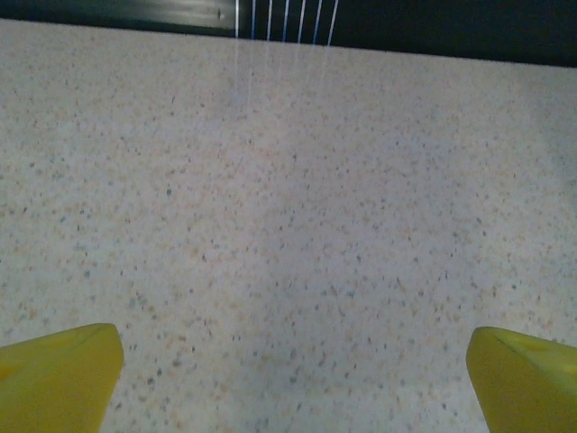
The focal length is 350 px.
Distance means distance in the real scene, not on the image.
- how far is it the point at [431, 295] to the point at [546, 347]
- 125mm.
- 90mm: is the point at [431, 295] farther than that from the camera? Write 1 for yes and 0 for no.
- 1
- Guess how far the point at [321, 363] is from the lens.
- 166mm.
